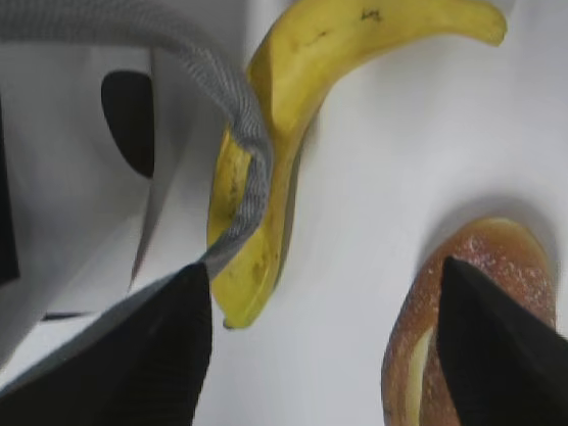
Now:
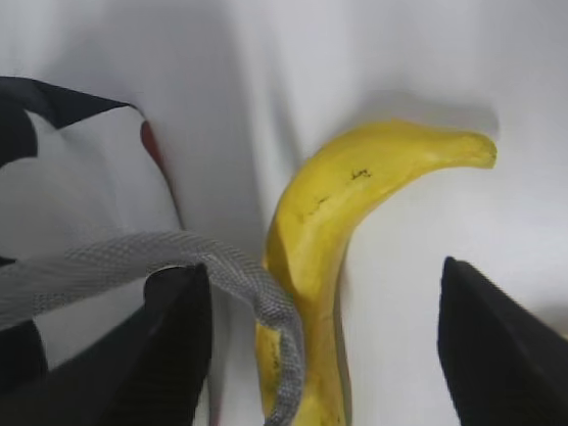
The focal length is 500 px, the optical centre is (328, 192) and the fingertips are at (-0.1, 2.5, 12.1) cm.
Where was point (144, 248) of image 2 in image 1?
[145, 14]
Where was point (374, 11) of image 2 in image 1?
out of view
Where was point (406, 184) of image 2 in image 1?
[410, 41]
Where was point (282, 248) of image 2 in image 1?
[269, 73]
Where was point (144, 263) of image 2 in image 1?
[145, 29]
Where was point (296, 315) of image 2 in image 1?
[270, 144]
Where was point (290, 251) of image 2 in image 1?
[276, 79]
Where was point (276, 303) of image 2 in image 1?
[254, 127]
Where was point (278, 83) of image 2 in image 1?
out of view
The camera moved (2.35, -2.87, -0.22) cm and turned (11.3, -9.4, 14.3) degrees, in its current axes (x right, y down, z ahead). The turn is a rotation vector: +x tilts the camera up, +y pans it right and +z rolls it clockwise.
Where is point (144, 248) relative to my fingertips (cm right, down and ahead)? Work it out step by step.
Match in image 1: (145, 14)
Lens distortion: small
With the camera's turn undone = (145, 14) rotated by (-11.3, 9.4, -14.3) degrees = (215, 160)
Disparity in y = 160 − 248 = -88 px
Pixels from centre = 160 − 192 = -32 px
Depth = (focal length × move down − pixels from centre × move ahead) ÷ disparity = (500 × (-2.87) − (-32) × (-0.22)) ÷ (-88) = (-1435 − 7.04) ÷ (-88) = -1442.04 ÷ (-88) = 16.4 cm
Right of the camera = (x − centre x) × depth ÷ focal length = (144 − 328) × 16.4 ÷ 500 = -6.0 cm
Down from the camera = (y − centre y) × depth ÷ focal length = (248 − 192) × 16.4 ÷ 500 = 1.8 cm
From the fingertips = (right, down, depth) − fingertips = (-6.0, 1.8, 16.4) − (-0.1, 2.5, 12.1) = (-5.9, -0.7, 4.3) cm
Is that point where the fingertips would close? no
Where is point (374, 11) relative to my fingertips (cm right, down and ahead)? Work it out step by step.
Match in image 1: out of view, so can't triangulate
Estimated depth ≈ 23.0 cm
Right of the camera = (x − centre x) × depth ÷ focal length = (374 − 328) × 23.0 ÷ 500 = 2.1 cm
Down from the camera = (y − centre y) × depth ÷ focal length = (11 − 192) × 23.0 ÷ 500 = -8.3 cm
From the fingertips = (right, down, depth) − fingertips = (2.1, -8.3, 23.0) − (-0.1, 2.5, 12.1) = (2.2, -10.8, 10.9) cm
Is that point where the fingertips would close? no
